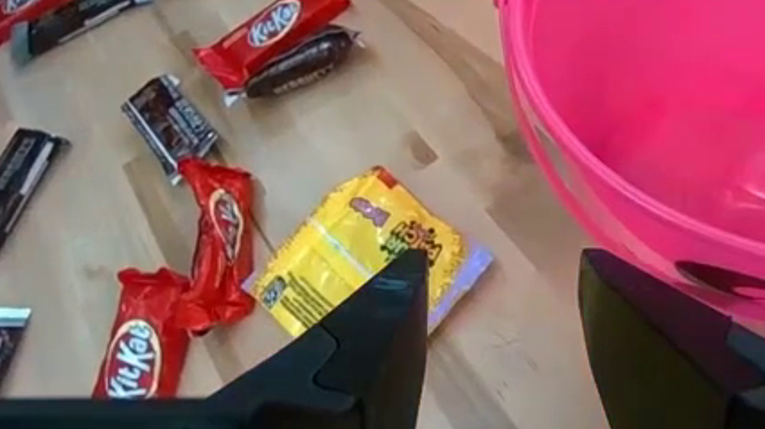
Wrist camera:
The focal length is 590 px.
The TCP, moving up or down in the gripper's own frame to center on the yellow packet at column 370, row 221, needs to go 1.9 inches down.
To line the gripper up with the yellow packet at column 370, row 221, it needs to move 2.0 inches left.
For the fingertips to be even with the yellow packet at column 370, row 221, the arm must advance 5.2 inches.
